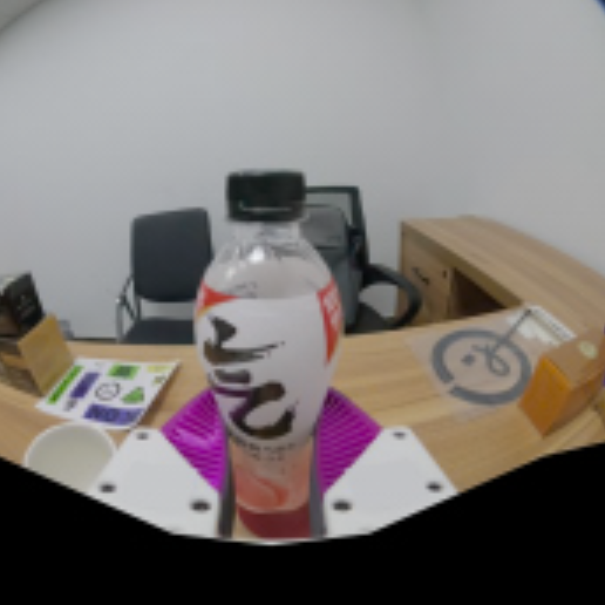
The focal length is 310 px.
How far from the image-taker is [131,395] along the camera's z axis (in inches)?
13.49

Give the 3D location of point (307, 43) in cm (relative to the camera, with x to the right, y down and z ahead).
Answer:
(6.3, -122.4, 108.6)

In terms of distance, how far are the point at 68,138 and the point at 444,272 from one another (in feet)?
6.150

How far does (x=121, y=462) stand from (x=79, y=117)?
1.809 m

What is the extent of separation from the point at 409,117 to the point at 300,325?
1.615m

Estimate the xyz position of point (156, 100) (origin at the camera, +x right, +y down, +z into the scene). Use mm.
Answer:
(-692, -966, 1124)

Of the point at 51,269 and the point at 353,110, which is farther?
the point at 51,269

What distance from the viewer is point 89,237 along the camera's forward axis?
137.4 centimetres

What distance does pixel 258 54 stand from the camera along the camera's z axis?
42.91 inches

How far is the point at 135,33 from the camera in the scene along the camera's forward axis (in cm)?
91.8

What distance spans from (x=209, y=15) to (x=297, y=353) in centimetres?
170.3

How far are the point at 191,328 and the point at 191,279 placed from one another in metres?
0.204

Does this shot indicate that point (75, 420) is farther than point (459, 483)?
Yes

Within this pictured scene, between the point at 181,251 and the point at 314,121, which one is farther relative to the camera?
the point at 314,121

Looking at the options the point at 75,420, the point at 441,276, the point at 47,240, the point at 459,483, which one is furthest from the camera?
the point at 47,240

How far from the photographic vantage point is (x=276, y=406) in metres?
0.102

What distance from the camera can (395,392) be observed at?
0.349 meters

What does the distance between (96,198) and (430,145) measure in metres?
1.801

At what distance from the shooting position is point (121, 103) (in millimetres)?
1096

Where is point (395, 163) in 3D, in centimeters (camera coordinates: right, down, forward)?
(48.7, -68.2, 139.1)

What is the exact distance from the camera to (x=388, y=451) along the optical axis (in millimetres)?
91

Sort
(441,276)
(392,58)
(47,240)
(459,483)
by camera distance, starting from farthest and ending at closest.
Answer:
(47,240)
(392,58)
(441,276)
(459,483)

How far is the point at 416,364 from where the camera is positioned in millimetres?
391
